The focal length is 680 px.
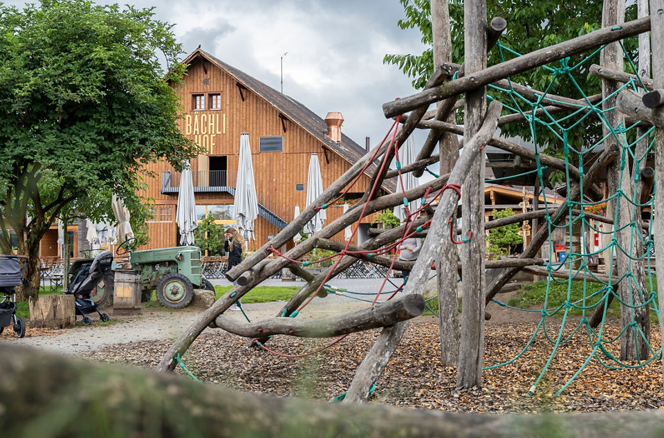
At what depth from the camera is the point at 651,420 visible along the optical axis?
1093mm

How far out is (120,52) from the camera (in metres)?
12.1

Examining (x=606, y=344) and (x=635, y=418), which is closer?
(x=635, y=418)

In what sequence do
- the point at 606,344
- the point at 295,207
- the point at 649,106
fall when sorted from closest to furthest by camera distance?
1. the point at 649,106
2. the point at 606,344
3. the point at 295,207

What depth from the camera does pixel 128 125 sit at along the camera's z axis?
40.3ft

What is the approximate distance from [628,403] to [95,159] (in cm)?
972

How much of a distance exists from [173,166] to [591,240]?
409 inches

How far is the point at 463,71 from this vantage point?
554cm

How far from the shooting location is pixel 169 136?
518 inches

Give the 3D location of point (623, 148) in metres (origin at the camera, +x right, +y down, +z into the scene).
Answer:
(2.50, -0.60, 5.73)

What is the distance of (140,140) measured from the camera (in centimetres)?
1251

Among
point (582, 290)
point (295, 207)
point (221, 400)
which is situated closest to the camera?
point (221, 400)

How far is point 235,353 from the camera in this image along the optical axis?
7.53 m

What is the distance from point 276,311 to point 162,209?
72.6 feet

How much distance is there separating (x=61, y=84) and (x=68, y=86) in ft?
0.34

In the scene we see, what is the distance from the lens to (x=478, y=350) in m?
5.10

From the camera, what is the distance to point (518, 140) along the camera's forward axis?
48.8 ft

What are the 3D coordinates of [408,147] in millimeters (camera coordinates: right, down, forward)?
(1151, -1081, 10155)

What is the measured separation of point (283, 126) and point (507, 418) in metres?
31.6

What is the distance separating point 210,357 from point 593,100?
19.9 feet

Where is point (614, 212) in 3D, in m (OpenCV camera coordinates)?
(2.80, -0.06, 6.62)

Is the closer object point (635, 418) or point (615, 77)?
point (635, 418)

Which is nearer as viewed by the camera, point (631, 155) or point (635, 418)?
point (635, 418)
